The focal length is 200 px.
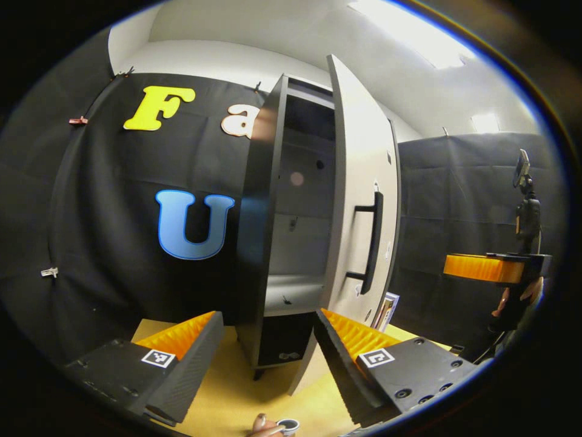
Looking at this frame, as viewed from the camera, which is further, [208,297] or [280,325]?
[208,297]

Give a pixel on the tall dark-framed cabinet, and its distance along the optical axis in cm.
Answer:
(262,230), 36.4 cm

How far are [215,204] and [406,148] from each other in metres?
1.477

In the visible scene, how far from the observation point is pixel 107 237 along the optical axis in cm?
50.2

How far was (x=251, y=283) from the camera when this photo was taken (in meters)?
0.396

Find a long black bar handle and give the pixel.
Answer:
[373, 243]

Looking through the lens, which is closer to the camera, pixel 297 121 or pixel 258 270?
pixel 258 270

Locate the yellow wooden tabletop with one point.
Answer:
(239,394)

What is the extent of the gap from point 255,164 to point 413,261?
1342 millimetres

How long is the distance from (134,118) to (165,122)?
16.2cm

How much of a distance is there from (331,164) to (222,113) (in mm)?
577

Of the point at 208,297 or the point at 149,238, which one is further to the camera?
the point at 208,297

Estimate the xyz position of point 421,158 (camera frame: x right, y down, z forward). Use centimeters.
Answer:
(101.8, -51.2, 117.8)

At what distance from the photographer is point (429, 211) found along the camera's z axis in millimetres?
1146

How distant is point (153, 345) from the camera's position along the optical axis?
0.067 m

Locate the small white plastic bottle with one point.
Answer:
(288, 426)

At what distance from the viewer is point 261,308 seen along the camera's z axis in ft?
1.137

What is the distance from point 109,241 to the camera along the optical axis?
0.506 m

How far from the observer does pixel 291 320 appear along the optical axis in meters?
0.656

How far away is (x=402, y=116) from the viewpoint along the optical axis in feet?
6.296

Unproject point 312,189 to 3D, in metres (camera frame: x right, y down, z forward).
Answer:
(0.083, -0.125, 0.720)
